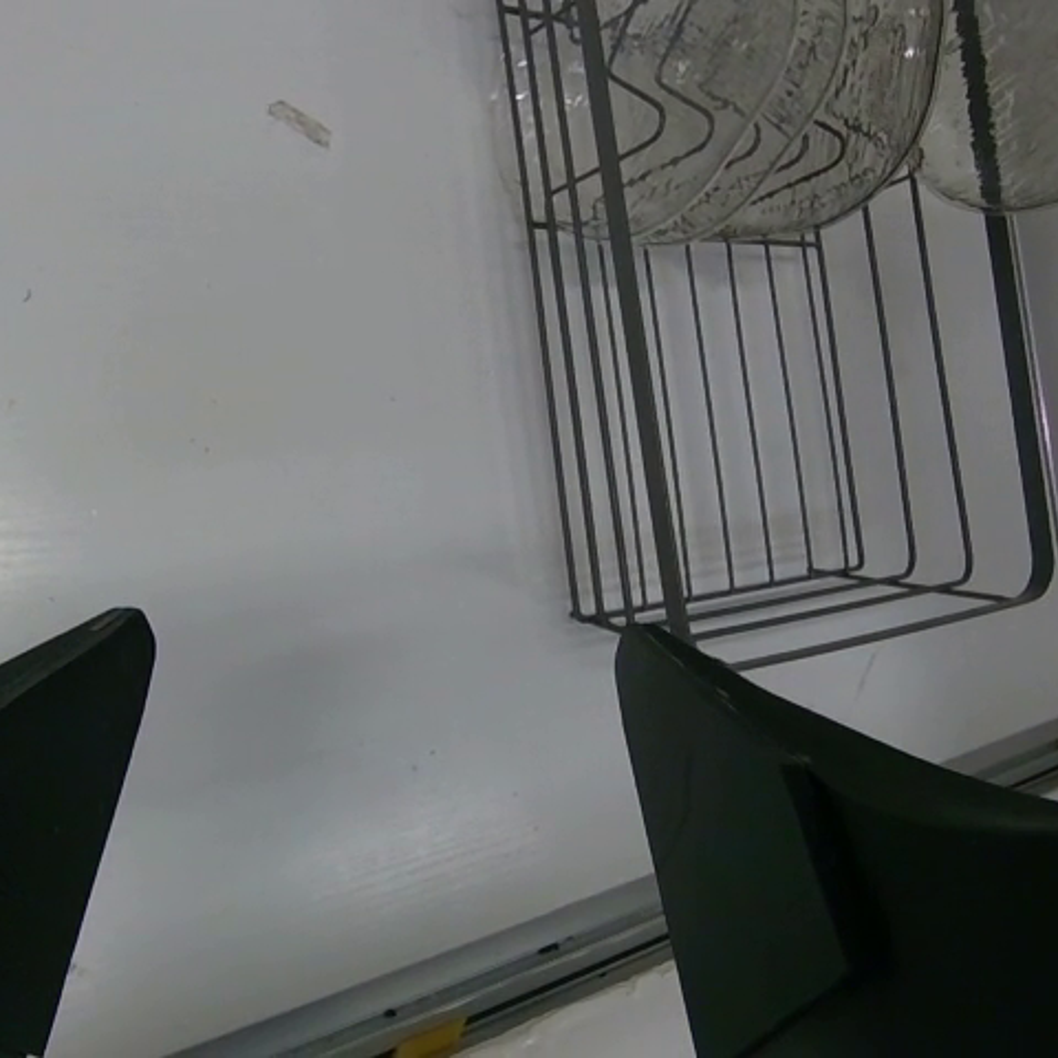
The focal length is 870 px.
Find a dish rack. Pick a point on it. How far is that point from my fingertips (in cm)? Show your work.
Where the fingertips would meet: at (379, 634), depth ≈ 14.9 cm
Dish rack: at (779, 474), depth ≈ 50.2 cm
Forward = object depth - fingertip depth = 50.2 - 14.9 = 35.3 cm
Right of the fingertips ≈ 21.8 cm
Down from the fingertips ≈ -5.3 cm
Total distance = sqrt(forward^2 + right^2 + down^2) = sqrt(35.3^2 + 21.8^2 + (-5.3)^2) = 41.8 cm
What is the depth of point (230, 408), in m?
0.36
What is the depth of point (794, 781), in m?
0.08
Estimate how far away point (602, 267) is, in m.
0.45
